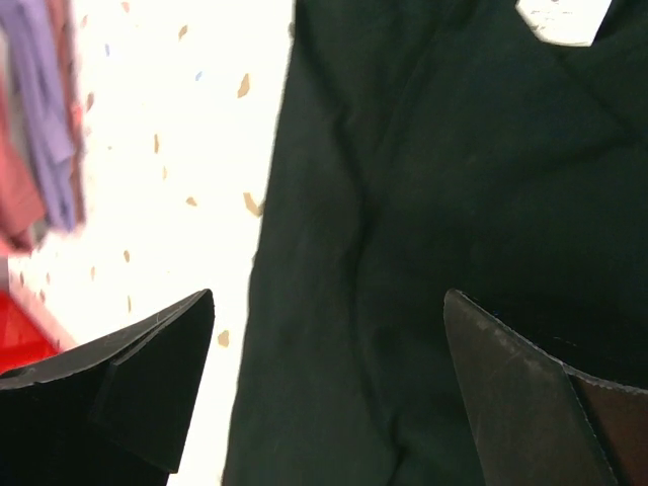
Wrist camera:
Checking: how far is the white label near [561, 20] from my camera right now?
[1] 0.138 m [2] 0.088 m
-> [1]
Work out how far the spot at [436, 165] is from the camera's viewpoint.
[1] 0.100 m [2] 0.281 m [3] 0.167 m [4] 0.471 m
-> [3]
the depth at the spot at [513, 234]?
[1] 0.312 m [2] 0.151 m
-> [2]
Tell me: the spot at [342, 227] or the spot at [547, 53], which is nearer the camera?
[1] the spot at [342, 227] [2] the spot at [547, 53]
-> [2]
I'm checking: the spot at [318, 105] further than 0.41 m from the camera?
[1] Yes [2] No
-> [2]
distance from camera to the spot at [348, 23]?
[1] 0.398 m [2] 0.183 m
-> [2]
